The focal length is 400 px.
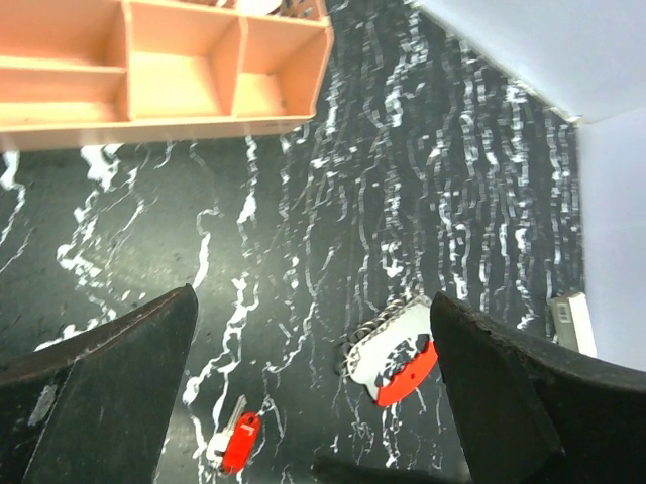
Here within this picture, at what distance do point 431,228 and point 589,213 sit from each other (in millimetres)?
511

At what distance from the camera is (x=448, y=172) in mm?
550

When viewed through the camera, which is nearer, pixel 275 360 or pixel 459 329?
pixel 459 329

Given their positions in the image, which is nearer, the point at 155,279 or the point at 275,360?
the point at 155,279

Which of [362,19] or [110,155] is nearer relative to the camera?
[110,155]

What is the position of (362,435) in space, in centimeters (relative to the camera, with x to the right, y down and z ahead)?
(4.9, 19.8, 40.9)

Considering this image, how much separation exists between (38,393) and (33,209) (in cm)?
26.0

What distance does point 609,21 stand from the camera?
600 millimetres

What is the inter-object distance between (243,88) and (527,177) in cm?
53.2

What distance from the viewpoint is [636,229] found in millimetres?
751

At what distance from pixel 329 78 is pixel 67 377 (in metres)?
0.433

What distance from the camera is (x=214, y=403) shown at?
1.069 feet

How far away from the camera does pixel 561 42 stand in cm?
64.4

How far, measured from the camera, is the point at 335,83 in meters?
0.448

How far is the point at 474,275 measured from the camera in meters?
0.555

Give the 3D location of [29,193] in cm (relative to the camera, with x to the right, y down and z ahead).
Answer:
(-19.8, -3.6, 27.1)

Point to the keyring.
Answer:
[396,355]

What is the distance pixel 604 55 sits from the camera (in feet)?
2.186
